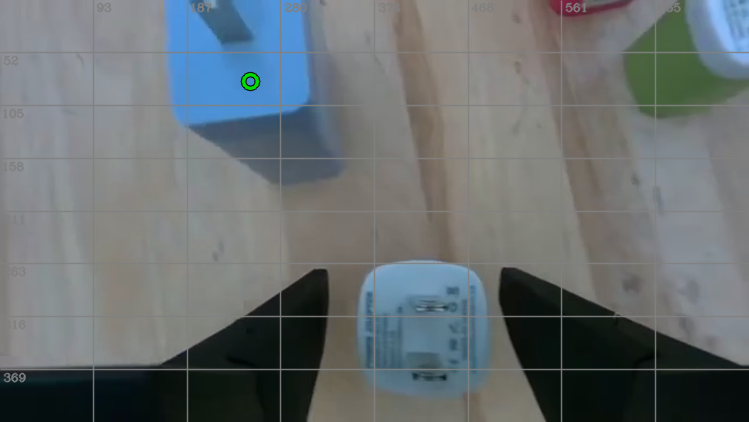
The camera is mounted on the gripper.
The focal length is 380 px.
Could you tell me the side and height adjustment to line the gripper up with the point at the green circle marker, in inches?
left: 1.3 and up: 2.1

